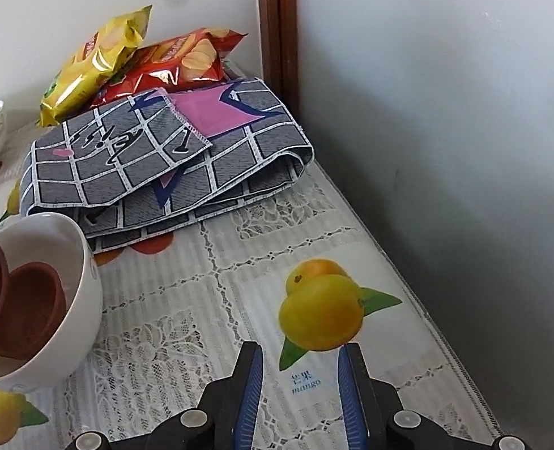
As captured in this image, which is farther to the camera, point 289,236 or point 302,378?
point 289,236

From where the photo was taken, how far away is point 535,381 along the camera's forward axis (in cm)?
24.5

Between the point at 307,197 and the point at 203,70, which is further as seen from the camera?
the point at 203,70

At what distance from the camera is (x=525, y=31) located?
0.177 meters

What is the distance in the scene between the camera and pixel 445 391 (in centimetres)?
16.6

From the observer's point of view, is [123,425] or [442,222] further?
[442,222]

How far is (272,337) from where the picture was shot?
7.92 inches

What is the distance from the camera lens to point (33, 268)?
0.193m

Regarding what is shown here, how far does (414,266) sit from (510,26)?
309 millimetres

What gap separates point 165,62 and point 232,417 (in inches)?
15.83

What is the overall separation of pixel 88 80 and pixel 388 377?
17.33 inches

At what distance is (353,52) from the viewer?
0.399 meters

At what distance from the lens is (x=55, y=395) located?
0.174m

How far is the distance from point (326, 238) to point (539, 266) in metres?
0.184

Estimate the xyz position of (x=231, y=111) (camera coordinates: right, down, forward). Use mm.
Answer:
(-43, -105, 310)

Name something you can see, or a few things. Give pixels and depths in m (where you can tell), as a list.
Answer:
- wall (520, 162): 0.226 m
- white bowl (79, 275)

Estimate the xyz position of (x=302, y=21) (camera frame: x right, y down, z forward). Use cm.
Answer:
(3.4, -32.7, 49.0)

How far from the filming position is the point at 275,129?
0.882ft
